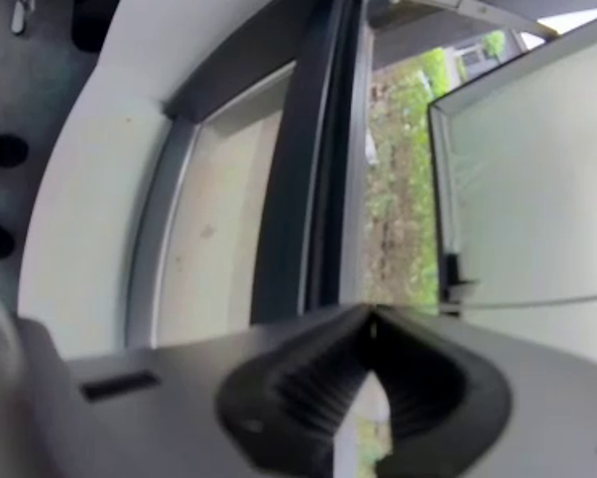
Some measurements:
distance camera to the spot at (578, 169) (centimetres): 19
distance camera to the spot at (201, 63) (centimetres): 53
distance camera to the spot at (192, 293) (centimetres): 77
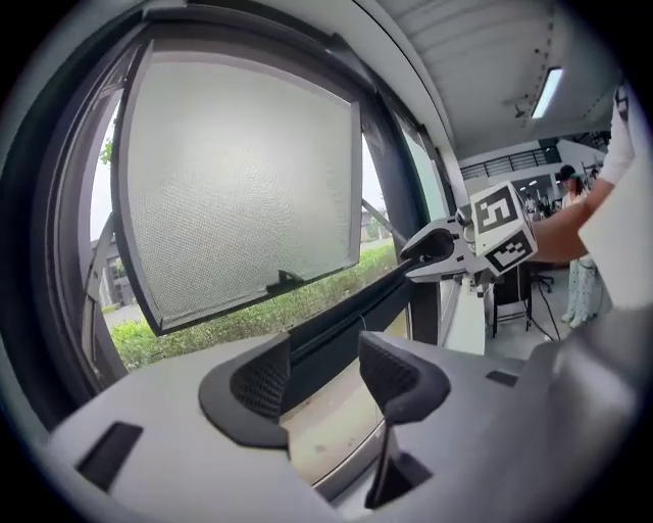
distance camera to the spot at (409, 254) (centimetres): 27
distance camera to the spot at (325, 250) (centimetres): 64
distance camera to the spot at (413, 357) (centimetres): 7
